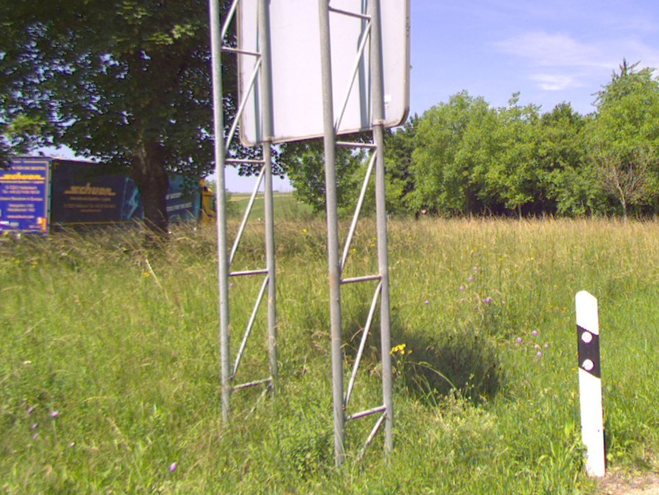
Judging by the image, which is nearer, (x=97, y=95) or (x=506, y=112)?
(x=97, y=95)

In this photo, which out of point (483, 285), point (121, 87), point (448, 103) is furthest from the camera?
point (448, 103)

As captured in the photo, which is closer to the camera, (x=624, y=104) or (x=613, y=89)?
(x=624, y=104)

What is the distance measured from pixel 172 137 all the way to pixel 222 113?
7.15 m

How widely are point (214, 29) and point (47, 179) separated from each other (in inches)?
1102

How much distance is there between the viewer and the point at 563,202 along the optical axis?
41.3 meters

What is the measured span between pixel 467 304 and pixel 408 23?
14.5ft

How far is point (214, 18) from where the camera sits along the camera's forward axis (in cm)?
526

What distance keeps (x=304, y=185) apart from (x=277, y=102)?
3950 centimetres

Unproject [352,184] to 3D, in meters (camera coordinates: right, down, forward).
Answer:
(1.61, -4.06, 47.58)

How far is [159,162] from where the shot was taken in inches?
612

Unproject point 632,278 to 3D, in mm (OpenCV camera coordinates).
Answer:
(5242, 539, 11793)

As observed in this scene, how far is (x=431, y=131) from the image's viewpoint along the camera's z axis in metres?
46.5

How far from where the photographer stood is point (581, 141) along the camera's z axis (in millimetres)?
42632

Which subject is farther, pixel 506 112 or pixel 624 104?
pixel 506 112

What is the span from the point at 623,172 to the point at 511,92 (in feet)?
29.4

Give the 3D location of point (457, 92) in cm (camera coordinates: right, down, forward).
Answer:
(897, -1042, 4839)

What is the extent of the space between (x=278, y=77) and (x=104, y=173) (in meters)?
11.6

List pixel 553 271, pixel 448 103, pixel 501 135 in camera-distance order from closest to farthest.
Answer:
pixel 553 271 → pixel 501 135 → pixel 448 103

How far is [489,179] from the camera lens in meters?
42.8

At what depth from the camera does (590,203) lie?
131 feet

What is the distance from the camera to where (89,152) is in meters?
17.8

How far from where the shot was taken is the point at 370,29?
451 cm
